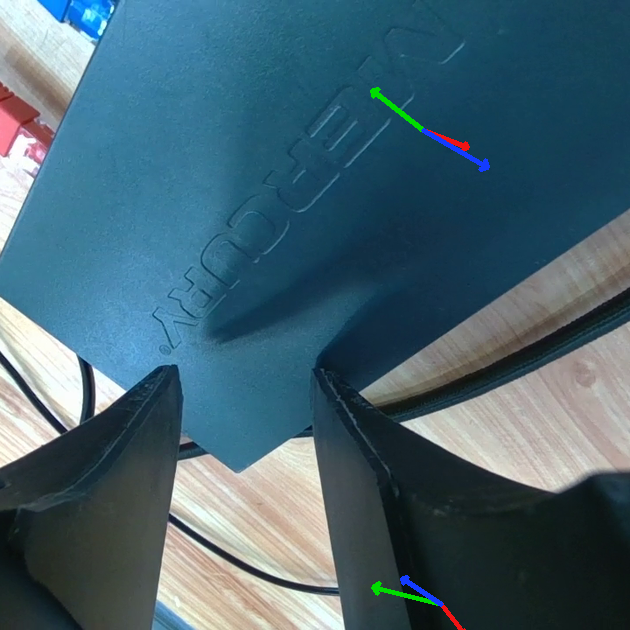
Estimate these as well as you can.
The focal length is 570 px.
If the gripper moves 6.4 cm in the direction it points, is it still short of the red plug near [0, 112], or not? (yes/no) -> no
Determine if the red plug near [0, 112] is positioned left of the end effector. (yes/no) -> yes
